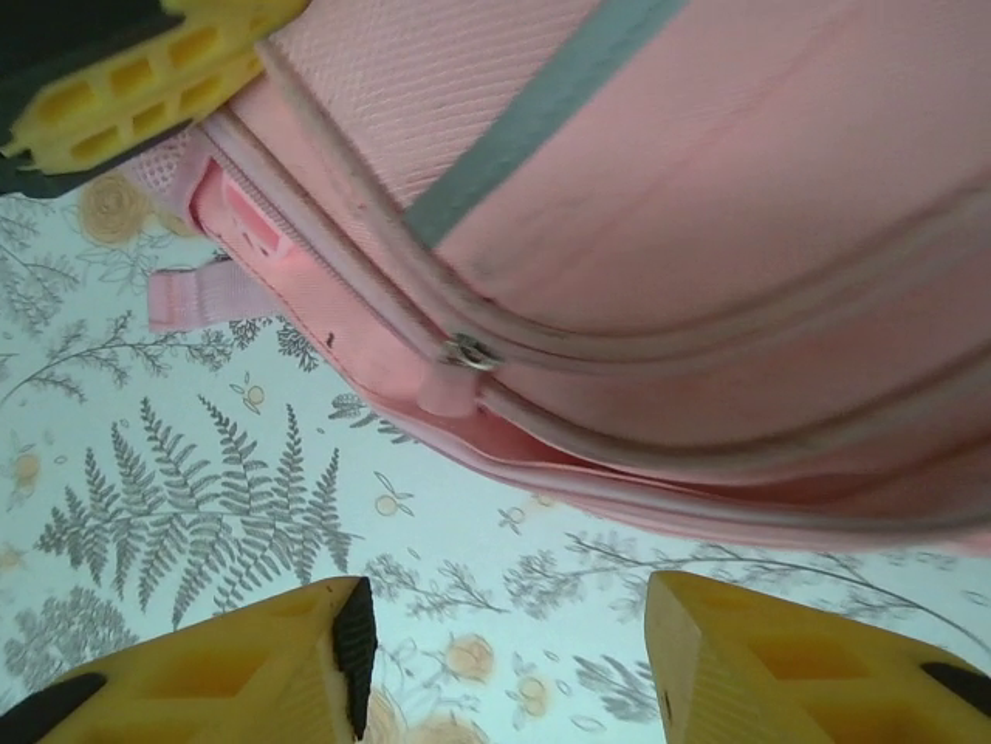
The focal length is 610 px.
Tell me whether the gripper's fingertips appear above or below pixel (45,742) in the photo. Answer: above
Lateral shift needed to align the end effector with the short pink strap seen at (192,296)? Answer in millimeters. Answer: left 133 millimetres
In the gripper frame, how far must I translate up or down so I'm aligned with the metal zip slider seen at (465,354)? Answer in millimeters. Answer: up 22 millimetres
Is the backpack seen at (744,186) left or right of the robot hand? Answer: right
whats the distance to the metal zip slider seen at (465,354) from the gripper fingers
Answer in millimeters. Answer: 52 millimetres
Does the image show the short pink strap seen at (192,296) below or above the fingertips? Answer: above
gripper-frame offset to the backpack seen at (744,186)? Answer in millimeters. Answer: right 39 millimetres, up 57 millimetres and forward 33 millimetres
